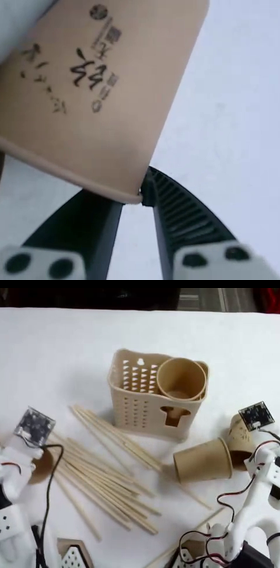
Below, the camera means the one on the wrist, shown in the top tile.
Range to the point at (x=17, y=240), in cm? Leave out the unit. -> 14.2
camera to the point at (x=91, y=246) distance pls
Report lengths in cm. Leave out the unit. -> 8.4
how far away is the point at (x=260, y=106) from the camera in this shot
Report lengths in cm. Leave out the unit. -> 17.9
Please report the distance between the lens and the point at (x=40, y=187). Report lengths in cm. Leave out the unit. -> 14.1
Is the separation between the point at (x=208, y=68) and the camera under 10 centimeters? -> nope
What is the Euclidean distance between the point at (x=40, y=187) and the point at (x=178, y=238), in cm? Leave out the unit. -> 8.5
